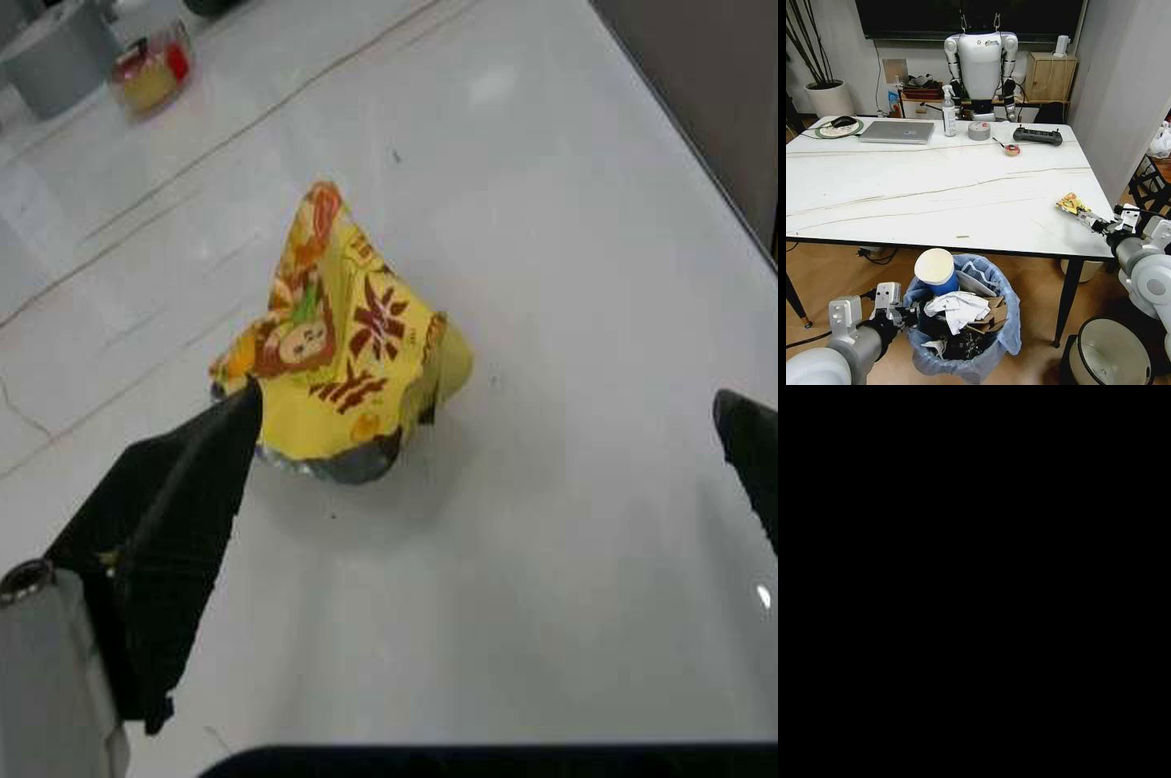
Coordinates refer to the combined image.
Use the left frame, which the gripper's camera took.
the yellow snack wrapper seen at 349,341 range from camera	6.5 inches
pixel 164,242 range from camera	12.5 inches
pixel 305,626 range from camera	6.0 inches
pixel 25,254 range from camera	15.6 inches
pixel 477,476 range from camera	6.1 inches
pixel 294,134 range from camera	12.7 inches
